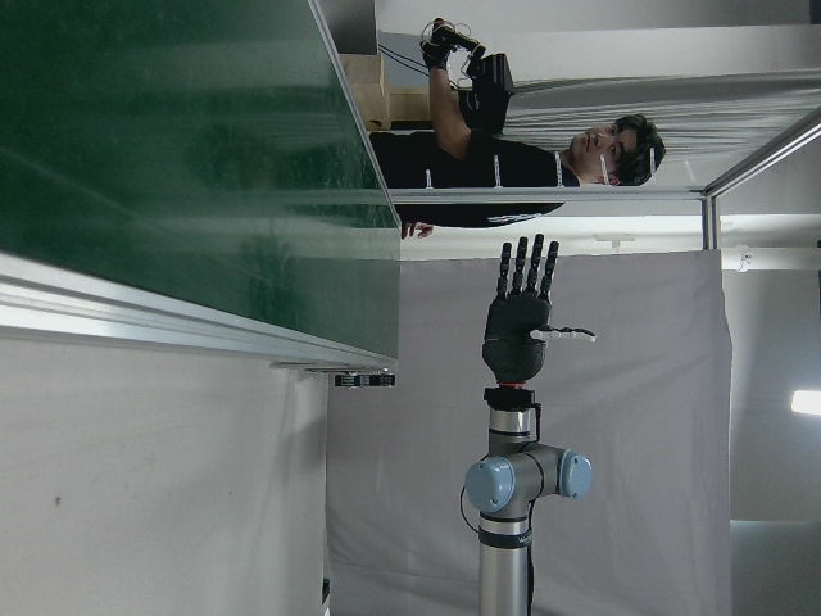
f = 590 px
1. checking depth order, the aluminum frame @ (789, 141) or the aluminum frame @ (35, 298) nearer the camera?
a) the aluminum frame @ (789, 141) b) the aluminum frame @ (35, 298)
b
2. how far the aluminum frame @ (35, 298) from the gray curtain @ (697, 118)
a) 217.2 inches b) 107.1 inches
b
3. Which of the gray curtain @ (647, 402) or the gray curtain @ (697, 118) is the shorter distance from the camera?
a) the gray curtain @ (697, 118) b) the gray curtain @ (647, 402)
b
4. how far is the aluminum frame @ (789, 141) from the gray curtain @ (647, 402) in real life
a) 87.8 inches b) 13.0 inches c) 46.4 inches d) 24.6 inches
d
